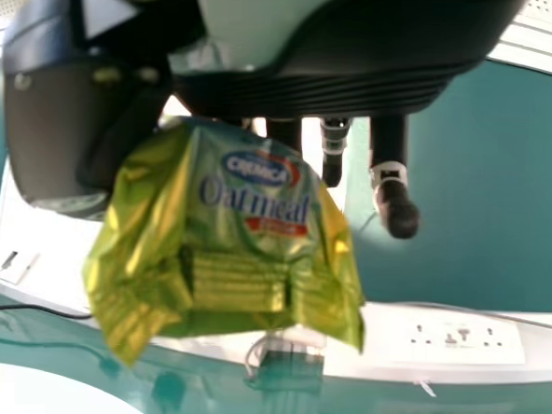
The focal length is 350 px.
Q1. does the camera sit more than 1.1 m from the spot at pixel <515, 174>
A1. no

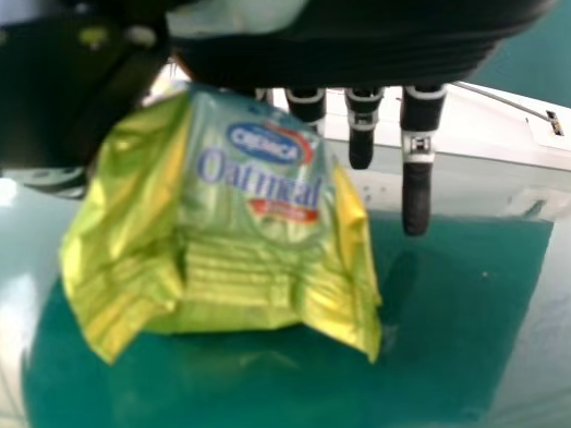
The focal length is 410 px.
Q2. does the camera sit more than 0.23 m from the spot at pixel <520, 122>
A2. yes

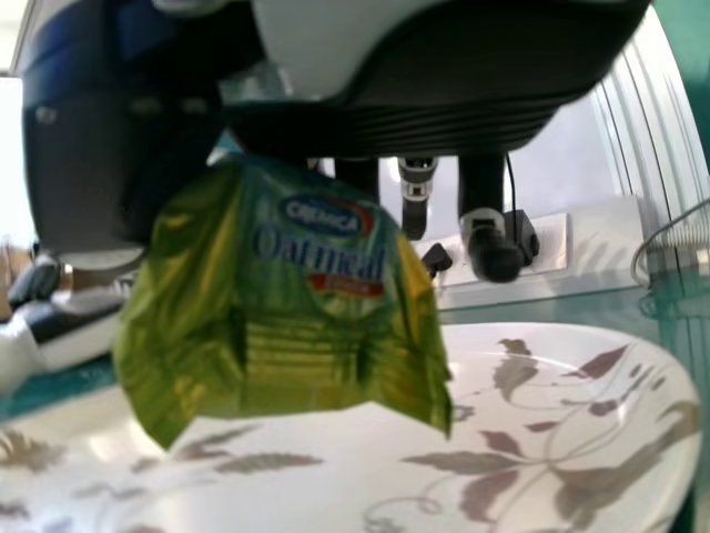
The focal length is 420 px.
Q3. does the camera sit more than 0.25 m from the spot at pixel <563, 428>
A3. no

